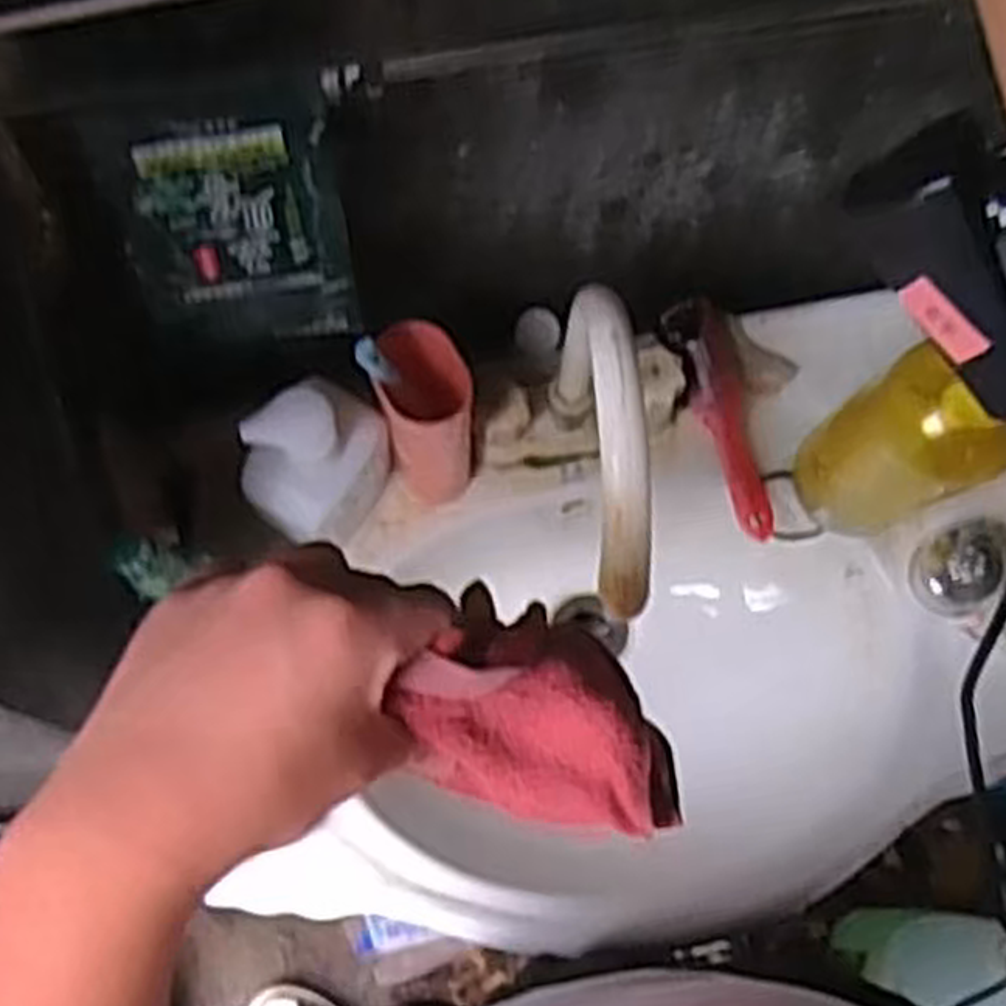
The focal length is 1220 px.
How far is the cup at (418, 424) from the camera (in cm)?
75.4
